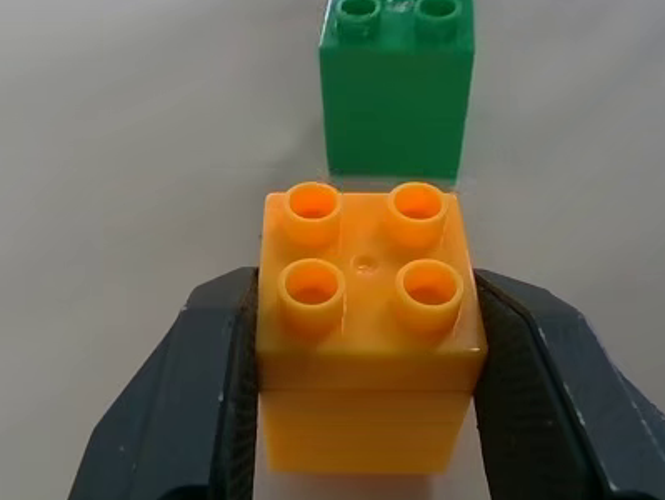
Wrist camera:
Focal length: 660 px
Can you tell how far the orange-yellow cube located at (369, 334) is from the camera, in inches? I'd estimate 3.4 inches.
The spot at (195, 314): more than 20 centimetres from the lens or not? Nope.
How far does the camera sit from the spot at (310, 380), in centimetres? 9.0 centimetres, roughly.
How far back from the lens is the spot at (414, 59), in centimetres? Close to 13.8 centimetres.
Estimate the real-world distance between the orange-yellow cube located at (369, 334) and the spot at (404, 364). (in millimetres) My estimate is 6 millimetres.
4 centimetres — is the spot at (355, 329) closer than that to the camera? Nope.
